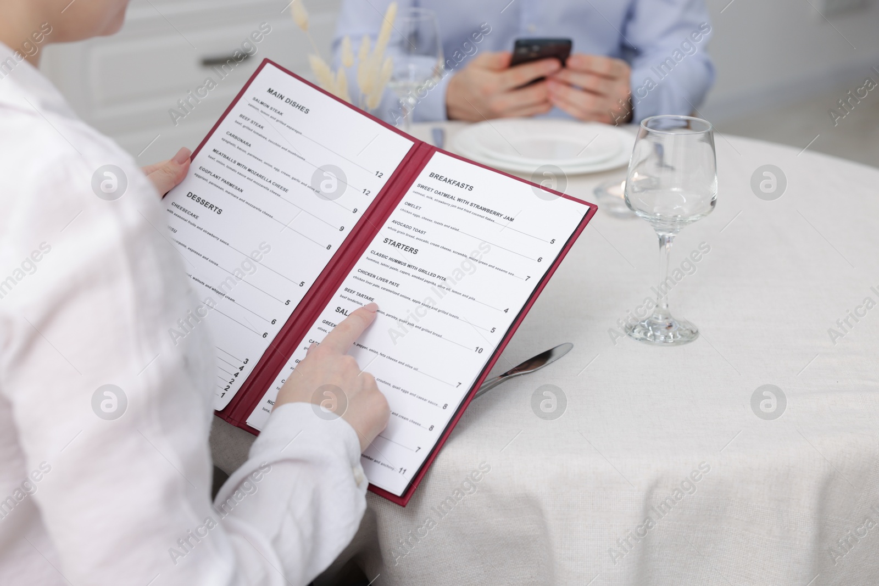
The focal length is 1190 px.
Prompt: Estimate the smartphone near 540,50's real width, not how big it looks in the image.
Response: 0.06 m

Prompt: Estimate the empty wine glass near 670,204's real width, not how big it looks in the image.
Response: 0.08 m

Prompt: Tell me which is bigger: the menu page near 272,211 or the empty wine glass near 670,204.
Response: the menu page

